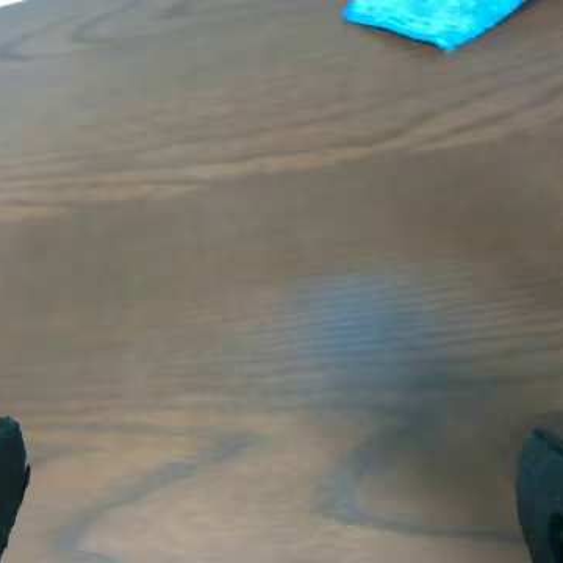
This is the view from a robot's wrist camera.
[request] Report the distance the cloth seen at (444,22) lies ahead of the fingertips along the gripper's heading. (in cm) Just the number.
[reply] 35.9
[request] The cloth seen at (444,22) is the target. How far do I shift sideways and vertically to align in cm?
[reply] right by 13.2, up by 9.0
